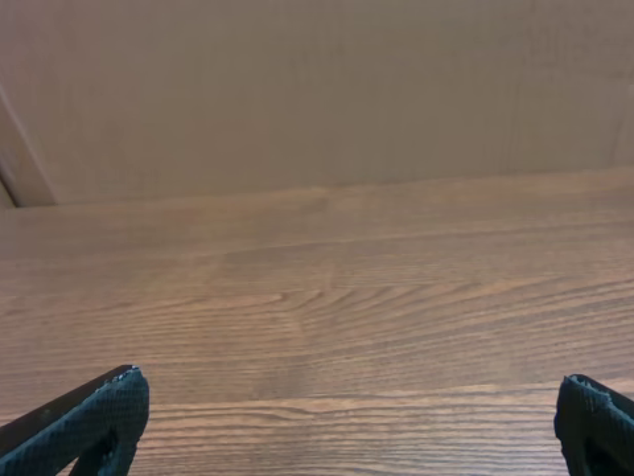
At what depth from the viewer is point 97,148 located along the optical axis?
615mm

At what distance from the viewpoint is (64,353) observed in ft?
1.236

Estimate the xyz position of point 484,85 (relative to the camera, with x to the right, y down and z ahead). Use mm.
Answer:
(212, -194, 526)

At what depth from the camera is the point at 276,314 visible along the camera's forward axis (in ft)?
1.265

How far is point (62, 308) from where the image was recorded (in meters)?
0.436

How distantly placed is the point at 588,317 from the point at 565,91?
0.335m

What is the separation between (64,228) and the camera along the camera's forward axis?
1.981 feet

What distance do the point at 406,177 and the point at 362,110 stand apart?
116 millimetres

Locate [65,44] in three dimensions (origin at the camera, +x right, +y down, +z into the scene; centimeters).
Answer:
(-30.0, -23.2, 54.0)

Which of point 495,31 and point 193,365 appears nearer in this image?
point 193,365

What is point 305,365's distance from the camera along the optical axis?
1.072ft

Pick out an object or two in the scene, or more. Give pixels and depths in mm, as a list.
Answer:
- wall (326, 91): 546 mm

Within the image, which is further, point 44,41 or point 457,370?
point 44,41

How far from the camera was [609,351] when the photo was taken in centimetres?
29.5

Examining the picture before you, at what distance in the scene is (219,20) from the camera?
0.510 metres

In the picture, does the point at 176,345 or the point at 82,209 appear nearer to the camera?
the point at 176,345

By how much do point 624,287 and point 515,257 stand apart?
96 mm

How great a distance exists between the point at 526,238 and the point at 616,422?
406mm
